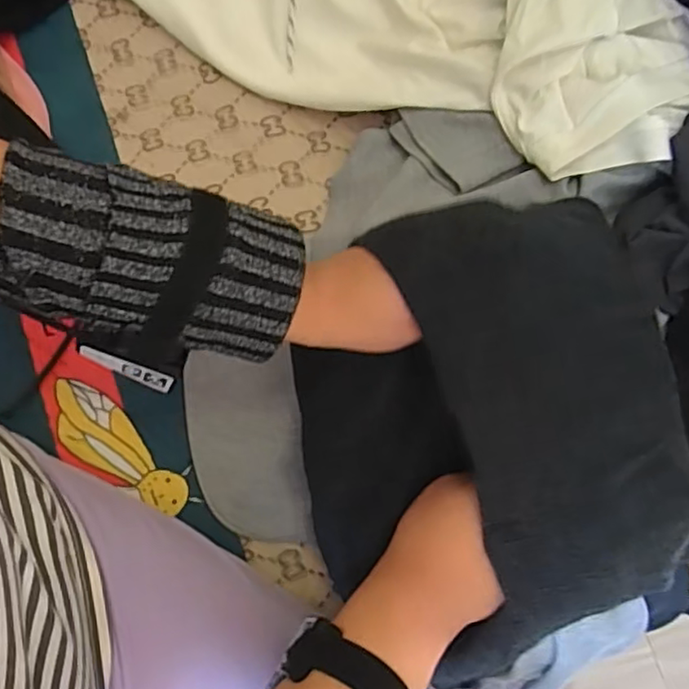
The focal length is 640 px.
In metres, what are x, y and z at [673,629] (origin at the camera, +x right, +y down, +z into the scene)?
(0.465, 0.406, 0.950)

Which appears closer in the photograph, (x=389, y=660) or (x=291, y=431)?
(x=389, y=660)

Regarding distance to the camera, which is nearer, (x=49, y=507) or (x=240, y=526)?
(x=49, y=507)

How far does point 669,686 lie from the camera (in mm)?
918

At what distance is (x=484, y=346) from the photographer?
0.359 metres

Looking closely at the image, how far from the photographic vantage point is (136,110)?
57.6cm

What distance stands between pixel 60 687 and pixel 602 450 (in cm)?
31.2

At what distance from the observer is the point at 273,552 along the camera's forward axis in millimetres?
514

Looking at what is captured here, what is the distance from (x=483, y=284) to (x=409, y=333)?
4.9cm

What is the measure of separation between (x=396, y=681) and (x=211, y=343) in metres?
0.205

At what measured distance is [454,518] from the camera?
37.6cm

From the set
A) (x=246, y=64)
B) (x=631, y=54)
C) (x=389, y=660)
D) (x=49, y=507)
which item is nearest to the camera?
(x=389, y=660)

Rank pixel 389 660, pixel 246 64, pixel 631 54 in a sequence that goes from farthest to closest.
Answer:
1. pixel 246 64
2. pixel 631 54
3. pixel 389 660

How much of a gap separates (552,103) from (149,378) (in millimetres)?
359

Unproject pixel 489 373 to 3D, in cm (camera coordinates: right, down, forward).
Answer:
(7.9, 1.6, 35.9)

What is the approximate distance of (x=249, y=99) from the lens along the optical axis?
0.580 metres

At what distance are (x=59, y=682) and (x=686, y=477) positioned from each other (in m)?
0.354

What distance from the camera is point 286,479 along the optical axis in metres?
0.511

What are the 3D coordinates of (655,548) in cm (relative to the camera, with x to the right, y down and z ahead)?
(16.8, 11.1, 36.2)

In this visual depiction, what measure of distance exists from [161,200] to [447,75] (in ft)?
0.979

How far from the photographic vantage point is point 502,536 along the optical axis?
0.364 meters

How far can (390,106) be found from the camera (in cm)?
55.0
